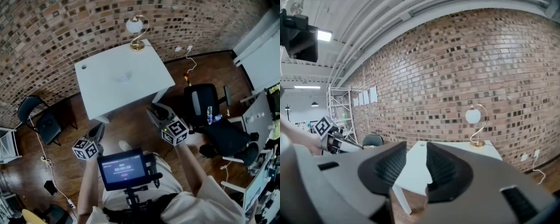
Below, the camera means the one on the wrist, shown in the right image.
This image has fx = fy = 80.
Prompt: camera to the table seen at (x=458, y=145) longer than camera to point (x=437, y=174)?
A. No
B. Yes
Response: B

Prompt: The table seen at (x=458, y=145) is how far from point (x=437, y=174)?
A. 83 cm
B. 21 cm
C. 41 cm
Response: A

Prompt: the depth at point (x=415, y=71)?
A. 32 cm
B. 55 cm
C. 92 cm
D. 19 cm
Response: C

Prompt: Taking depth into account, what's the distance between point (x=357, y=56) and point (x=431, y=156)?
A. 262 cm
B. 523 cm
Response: A

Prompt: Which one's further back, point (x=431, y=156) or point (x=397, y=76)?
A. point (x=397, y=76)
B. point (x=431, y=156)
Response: A

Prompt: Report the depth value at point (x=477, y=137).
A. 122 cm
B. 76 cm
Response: B

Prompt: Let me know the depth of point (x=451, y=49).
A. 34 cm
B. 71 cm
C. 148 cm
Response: B

